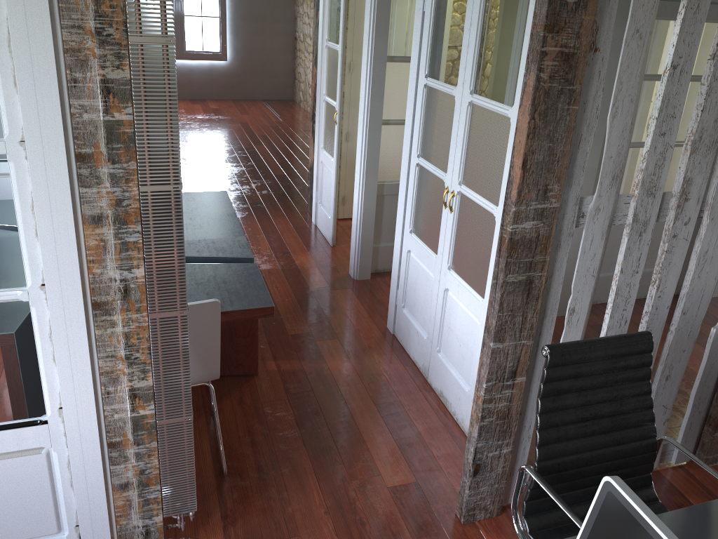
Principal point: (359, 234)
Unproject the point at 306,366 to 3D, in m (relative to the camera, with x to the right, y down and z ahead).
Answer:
(-0.30, 0.75, 3.57)

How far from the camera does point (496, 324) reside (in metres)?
2.22

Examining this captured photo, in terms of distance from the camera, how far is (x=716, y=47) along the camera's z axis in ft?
7.00

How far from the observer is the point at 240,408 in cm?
318

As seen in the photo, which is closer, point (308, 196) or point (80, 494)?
point (80, 494)

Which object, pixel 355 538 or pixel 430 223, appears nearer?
pixel 355 538

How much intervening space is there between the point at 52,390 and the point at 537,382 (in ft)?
5.69

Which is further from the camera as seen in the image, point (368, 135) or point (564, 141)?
point (368, 135)

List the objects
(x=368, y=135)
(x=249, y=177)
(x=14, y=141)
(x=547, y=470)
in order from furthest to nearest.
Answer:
1. (x=249, y=177)
2. (x=368, y=135)
3. (x=547, y=470)
4. (x=14, y=141)

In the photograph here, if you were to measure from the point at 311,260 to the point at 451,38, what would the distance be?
2393 millimetres

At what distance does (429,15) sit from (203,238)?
1723mm

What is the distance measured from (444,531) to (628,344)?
3.67 ft

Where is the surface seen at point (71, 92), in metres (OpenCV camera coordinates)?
(-0.74, -0.36, 1.59)

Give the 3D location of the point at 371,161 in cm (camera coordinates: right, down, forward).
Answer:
(9, -51, 432)

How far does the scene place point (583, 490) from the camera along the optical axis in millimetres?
2107

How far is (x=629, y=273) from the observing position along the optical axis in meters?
2.40

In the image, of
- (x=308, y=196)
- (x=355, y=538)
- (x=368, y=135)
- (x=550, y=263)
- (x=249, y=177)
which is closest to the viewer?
(x=550, y=263)

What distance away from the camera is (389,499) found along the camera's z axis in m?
2.68

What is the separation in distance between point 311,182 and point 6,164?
417 cm

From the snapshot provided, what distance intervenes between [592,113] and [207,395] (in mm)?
2340

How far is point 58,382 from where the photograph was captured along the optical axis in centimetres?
190

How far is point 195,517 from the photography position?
2522mm

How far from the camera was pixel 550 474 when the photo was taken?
6.61 ft
